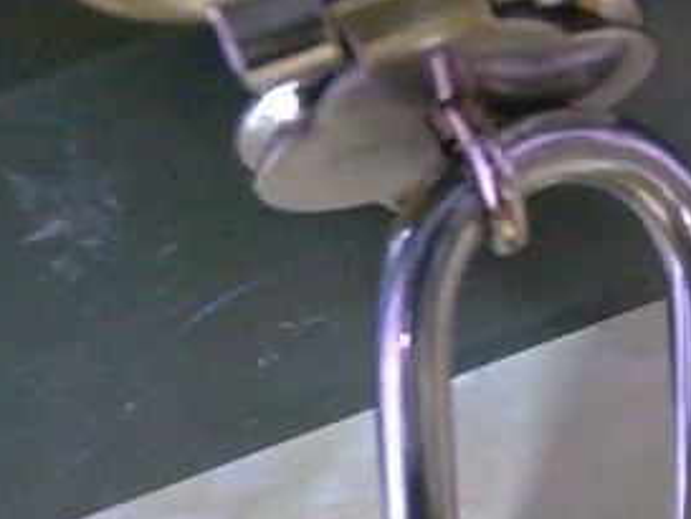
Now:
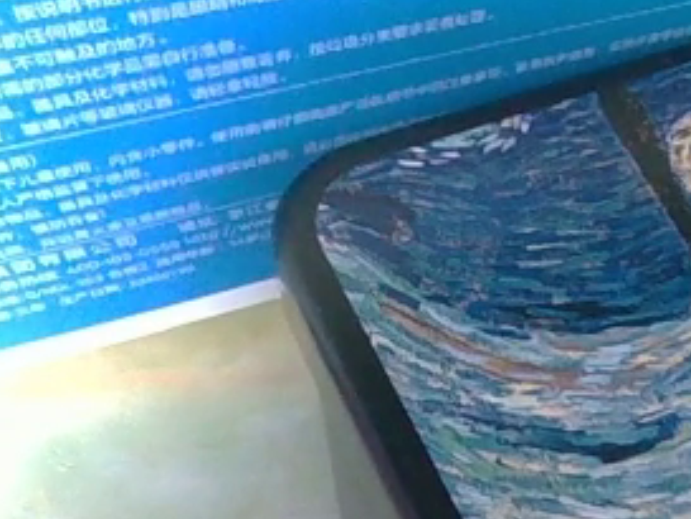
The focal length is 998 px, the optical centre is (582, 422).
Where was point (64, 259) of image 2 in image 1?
out of view
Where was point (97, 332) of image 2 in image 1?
out of view
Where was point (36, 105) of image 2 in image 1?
out of view
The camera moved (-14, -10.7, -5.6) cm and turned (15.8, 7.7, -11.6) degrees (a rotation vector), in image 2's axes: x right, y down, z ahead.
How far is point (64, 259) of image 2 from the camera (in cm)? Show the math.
In image 1: out of view, so can't triangulate
Depth by eye ≈ 15.8 cm
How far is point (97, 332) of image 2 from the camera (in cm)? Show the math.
In image 1: out of view, so can't triangulate
Depth by eye ≈ 18.3 cm
